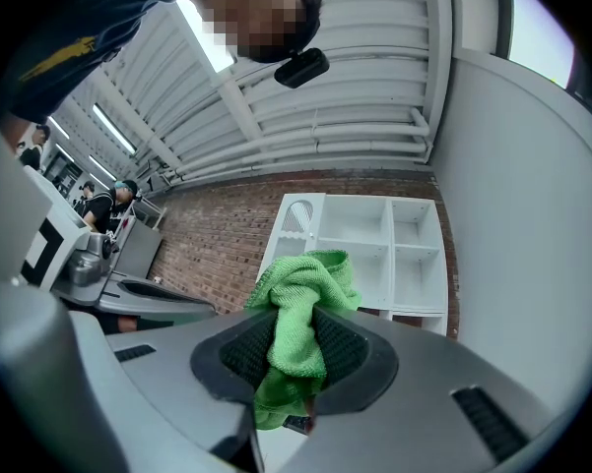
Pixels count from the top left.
<question>Give the depth of the green cloth at (299, 323) relative to the camera. (Unit: feet) Tell me briefly.</question>
<answer>The green cloth at (299, 323) sits about 0.3 feet away.</answer>
<question>Give the depth of the point at (204, 254) relative to the camera. (Unit: feet) Tell me briefly.</question>
<answer>The point at (204, 254) sits about 4.9 feet away.</answer>
<question>Give the depth of the point at (383, 236) relative to the camera. (Unit: feet) Tell me briefly.</question>
<answer>The point at (383, 236) sits about 2.8 feet away.</answer>
<question>Give the depth of the point at (266, 220) relative to the camera. (Unit: feet) Tell me briefly.</question>
<answer>The point at (266, 220) sits about 4.7 feet away.</answer>
<question>Give the depth of the point at (279, 206) relative to the camera. (Unit: feet) Tell me briefly.</question>
<answer>The point at (279, 206) sits about 4.8 feet away.</answer>
<question>Give the depth of the point at (186, 264) relative to the camera. (Unit: feet) Tell me briefly.</question>
<answer>The point at (186, 264) sits about 5.0 feet away.</answer>
<question>Tell me the distance between the green cloth at (299, 323) and the point at (266, 220). (Unit: feet) Tell me briefly.</question>
<answer>~4.5 feet</answer>
<question>Let me know the depth of the point at (206, 291). (Unit: feet) Tell me briefly.</question>
<answer>About 4.2 feet from the camera.</answer>
